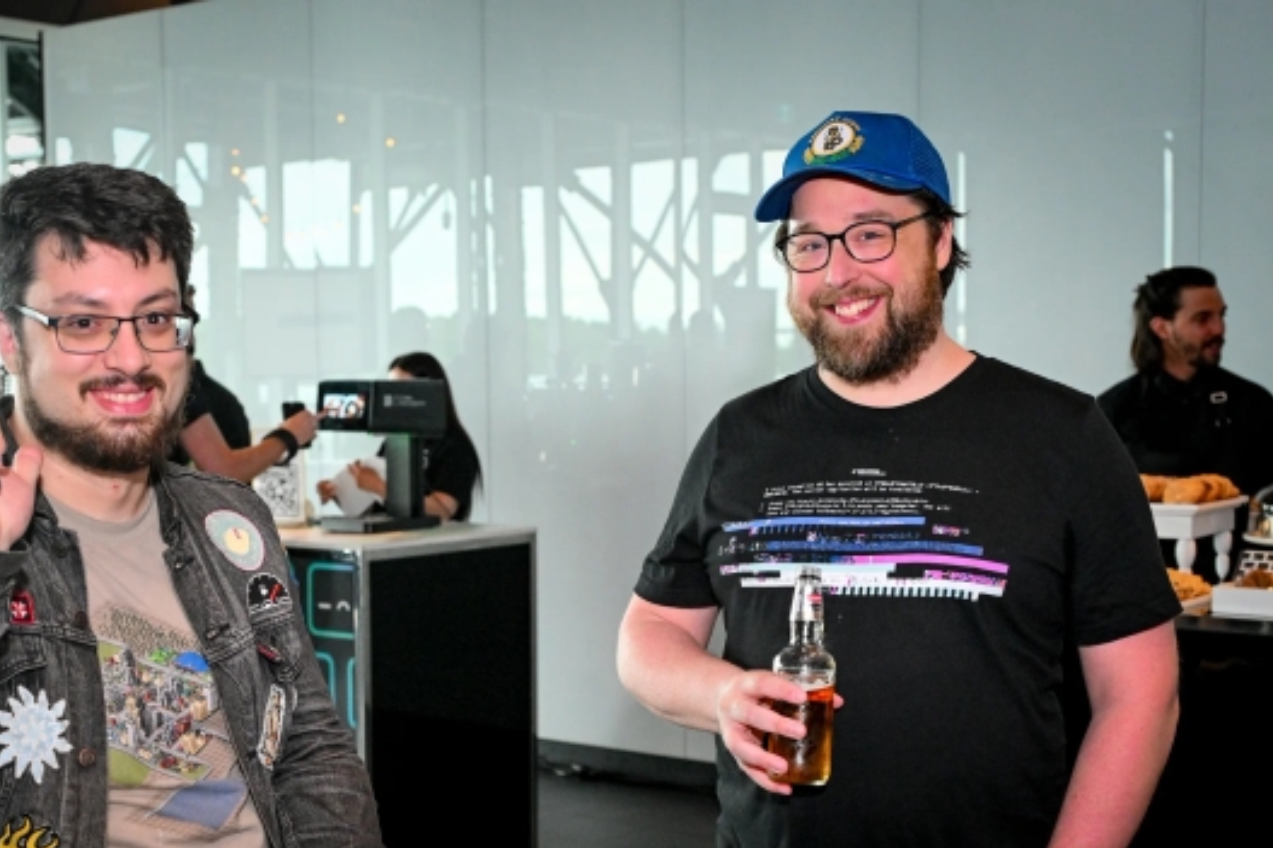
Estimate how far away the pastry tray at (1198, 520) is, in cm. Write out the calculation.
Edges: (1151, 510), (1246, 502)
Real size: about 21.4 cm
Size in pixels = sqrt((1246 - 1151)^2 + (510 - 502)^2) = 95 px
Focal length: about 1660 px
Depth = focal length * real size / size in pixels = 1660 * 21.4 / 95 = 373.9 cm
